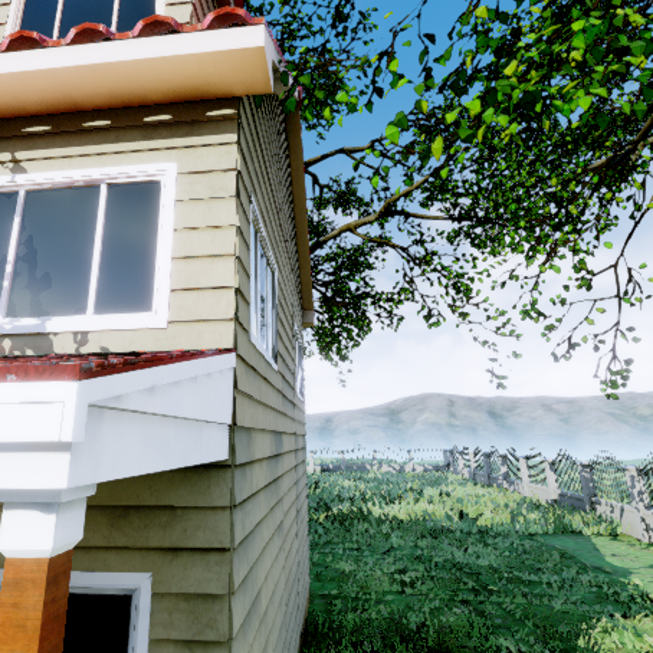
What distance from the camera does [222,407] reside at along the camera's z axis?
112 inches

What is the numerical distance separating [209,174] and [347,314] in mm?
21681

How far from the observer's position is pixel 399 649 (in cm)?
738

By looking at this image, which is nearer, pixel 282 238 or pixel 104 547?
pixel 104 547

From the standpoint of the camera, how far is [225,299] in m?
3.34

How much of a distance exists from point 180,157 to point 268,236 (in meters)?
1.83

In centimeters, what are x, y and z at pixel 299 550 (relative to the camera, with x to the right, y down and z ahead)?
(-51, 377, 802)

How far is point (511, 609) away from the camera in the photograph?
1001 centimetres

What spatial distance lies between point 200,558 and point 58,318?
6.64 feet

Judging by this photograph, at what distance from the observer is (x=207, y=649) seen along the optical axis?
9.30 feet

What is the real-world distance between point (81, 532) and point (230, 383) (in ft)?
5.74

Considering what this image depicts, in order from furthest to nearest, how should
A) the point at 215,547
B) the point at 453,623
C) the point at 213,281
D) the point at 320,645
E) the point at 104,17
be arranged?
the point at 453,623 > the point at 320,645 > the point at 104,17 > the point at 213,281 > the point at 215,547

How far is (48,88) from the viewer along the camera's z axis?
137 inches

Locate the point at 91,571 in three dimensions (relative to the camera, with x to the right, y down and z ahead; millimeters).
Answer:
(-1533, 1581, 2920)

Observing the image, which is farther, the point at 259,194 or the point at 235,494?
the point at 259,194

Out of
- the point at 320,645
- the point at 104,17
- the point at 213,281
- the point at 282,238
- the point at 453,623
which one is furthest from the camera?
the point at 453,623

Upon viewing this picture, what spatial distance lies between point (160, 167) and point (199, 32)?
1.06 meters

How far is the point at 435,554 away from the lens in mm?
14407

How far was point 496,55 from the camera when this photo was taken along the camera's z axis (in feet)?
13.6

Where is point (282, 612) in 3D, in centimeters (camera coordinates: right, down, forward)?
(-53, 319, 533)

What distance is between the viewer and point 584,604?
1004 cm

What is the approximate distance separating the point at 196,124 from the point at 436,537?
16.0 m

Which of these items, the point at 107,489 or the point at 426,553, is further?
the point at 426,553
